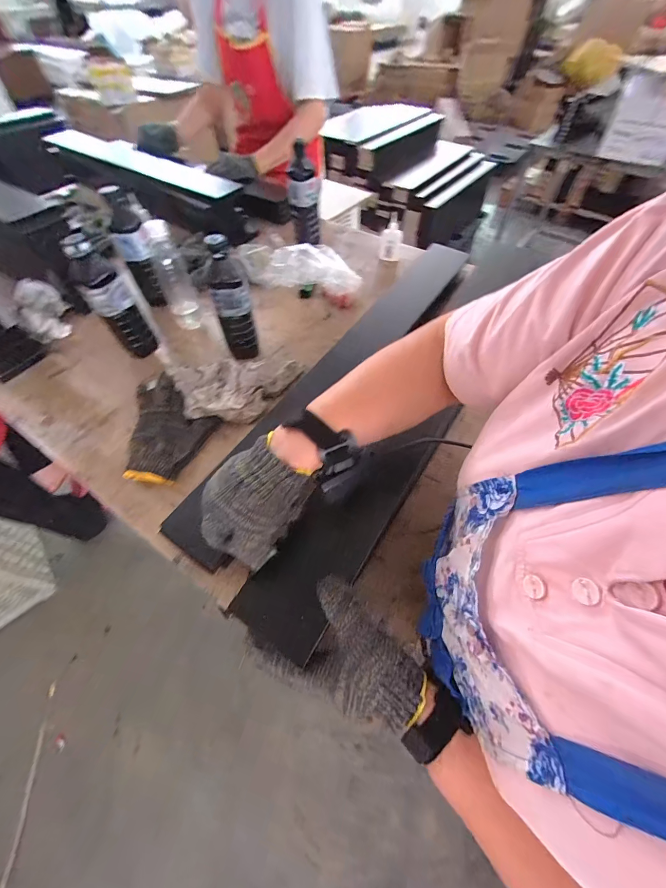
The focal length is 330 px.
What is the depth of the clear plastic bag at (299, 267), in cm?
73.1
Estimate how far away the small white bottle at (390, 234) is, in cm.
78.8
